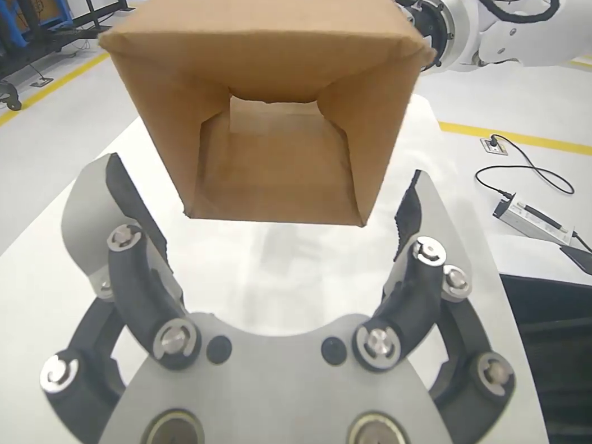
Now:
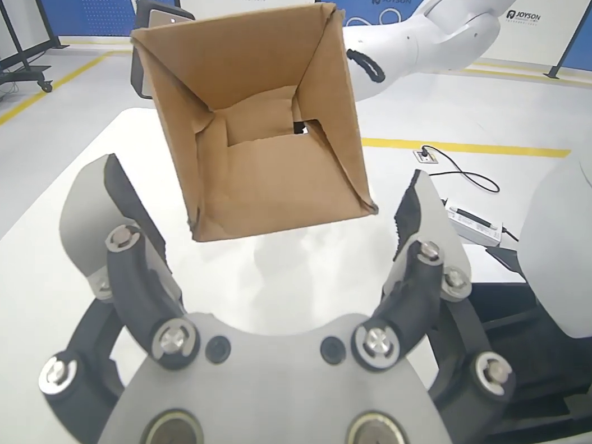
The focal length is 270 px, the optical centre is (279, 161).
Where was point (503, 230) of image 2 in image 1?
[573, 234]
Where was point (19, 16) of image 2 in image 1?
out of view
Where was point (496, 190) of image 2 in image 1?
[570, 191]
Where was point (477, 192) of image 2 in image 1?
[549, 191]
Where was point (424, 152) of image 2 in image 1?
[493, 142]
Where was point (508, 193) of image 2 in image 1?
[584, 197]
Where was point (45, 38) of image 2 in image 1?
out of view
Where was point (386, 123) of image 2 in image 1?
[452, 107]
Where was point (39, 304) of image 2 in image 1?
hidden
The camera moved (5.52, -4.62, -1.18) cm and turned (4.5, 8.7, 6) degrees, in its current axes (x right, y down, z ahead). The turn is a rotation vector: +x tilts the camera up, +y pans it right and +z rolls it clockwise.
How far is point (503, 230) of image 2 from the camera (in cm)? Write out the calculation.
In image 1: (573, 234)
Lens distortion: too large to triangulate
Estimated depth ≈ 115.1 cm
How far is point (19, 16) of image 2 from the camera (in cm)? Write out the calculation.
In image 1: out of view, so can't triangulate
Estimated depth ≈ 248.6 cm
